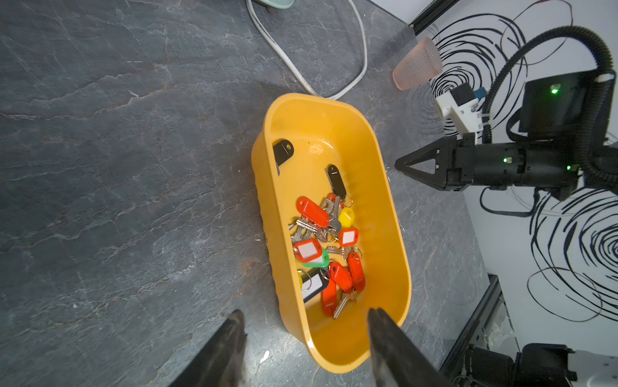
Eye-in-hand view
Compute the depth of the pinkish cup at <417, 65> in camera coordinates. Roughly 44.2 centimeters
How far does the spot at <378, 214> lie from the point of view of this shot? Roughly 28.7 centimeters
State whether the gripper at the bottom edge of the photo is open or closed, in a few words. It is open.
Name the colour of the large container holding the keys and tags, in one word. Yellow
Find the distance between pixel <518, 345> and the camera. Roughly 61.5 centimeters
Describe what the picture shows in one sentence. A yellow container holding keys and coloured key tags sits on a dark grey surface, with a black robot arm to the right and the blurred fingers of a gripper at the bottom edge.
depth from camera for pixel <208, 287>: Roughly 19.3 centimeters
